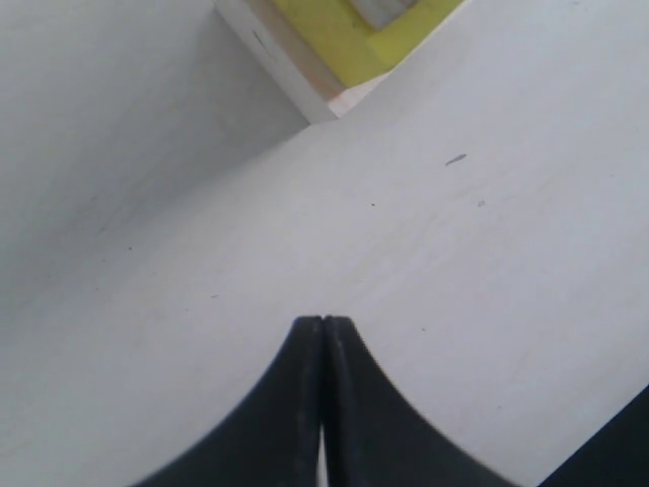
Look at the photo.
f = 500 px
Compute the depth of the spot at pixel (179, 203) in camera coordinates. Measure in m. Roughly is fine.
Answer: 0.28 m
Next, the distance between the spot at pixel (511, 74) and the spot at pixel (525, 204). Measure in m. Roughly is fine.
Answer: 0.08 m
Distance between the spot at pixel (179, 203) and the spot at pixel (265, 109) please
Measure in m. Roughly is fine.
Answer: 0.07 m
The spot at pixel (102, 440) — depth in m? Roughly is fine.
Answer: 0.29 m
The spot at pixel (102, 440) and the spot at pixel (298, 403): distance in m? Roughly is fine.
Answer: 0.26 m
